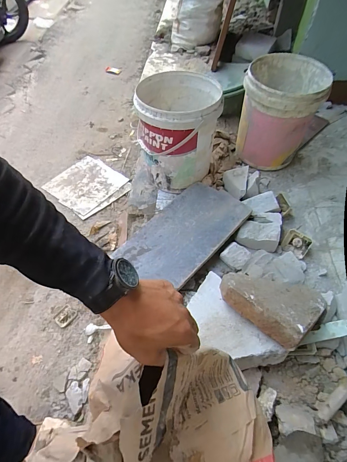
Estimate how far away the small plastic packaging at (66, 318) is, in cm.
97.0
